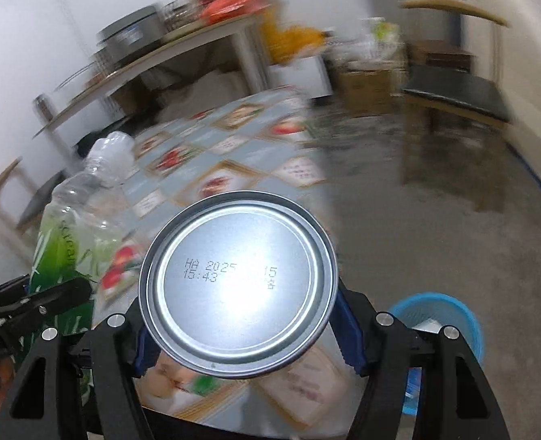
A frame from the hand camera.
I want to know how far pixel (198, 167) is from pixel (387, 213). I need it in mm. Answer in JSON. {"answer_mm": 705}
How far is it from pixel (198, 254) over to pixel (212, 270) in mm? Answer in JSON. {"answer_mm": 8}
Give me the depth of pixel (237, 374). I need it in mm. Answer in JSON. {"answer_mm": 65}
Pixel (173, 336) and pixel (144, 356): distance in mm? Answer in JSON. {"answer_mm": 14}
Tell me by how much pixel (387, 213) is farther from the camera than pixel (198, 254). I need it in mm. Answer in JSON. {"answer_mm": 780}
